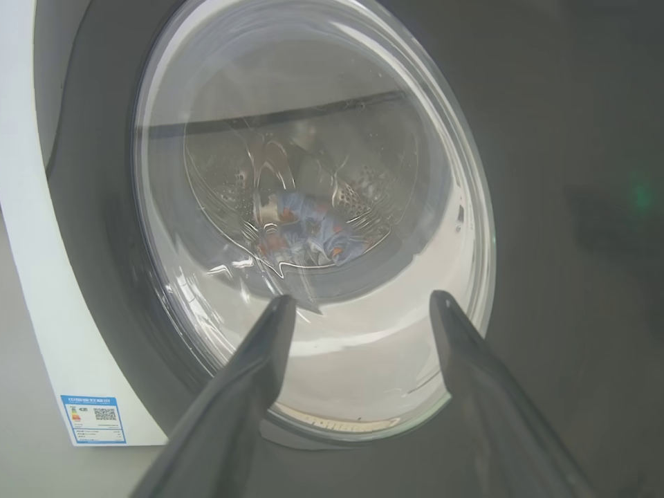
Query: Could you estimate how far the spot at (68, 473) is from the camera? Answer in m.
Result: 0.512 meters
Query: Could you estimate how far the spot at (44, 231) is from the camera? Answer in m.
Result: 0.360 meters
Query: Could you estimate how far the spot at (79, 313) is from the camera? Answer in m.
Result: 0.412 meters
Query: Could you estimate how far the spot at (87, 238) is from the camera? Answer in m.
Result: 0.337 meters
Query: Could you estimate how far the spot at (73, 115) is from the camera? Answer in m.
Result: 0.286 meters
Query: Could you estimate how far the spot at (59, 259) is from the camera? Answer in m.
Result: 0.376 meters
